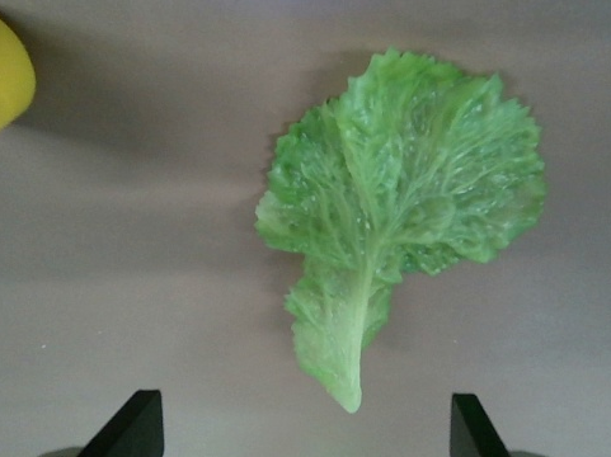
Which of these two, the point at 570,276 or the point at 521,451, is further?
the point at 521,451

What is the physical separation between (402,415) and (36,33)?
293 millimetres

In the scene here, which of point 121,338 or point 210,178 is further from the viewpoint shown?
point 121,338

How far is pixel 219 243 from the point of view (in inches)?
9.58

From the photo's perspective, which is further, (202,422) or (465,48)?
(202,422)

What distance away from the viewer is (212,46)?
0.186m

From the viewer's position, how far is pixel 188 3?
0.178 metres

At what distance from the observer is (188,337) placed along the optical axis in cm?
28.5

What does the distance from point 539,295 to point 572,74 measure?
0.122 m

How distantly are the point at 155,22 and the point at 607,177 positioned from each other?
20.0cm

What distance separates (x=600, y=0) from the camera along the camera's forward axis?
16.9 centimetres

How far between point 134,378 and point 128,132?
0.170m

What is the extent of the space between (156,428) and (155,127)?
0.387 ft

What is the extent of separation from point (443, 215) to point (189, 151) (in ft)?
0.365

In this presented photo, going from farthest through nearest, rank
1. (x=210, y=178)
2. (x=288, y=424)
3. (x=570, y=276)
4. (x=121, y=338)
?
(x=288, y=424), (x=121, y=338), (x=570, y=276), (x=210, y=178)

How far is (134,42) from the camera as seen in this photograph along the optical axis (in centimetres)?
18.7

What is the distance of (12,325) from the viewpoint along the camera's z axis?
285mm

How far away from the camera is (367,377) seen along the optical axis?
0.997ft

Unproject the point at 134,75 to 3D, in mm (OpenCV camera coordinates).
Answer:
(-66, -59, 195)

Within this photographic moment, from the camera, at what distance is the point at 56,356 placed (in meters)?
0.300

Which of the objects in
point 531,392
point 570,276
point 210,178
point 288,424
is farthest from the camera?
point 288,424

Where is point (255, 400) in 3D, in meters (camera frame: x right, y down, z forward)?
(-0.031, 0.111, 0.321)

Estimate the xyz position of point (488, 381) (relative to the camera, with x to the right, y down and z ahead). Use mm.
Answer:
(116, 97, 303)
